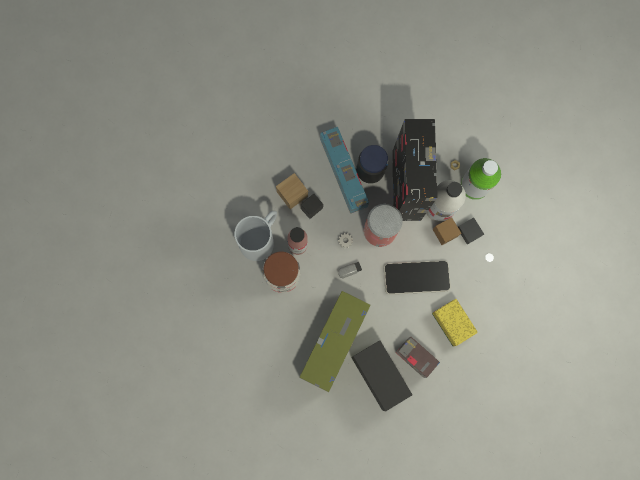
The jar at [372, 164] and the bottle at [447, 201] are 0.2 m apart.
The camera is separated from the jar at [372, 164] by 1.6 m.
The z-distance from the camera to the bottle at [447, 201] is 1.5 m.
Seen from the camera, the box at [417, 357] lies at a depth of 1.5 m.
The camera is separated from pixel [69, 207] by 1.6 m.
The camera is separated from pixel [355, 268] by 1.6 m.
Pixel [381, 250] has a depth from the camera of 1.6 m.
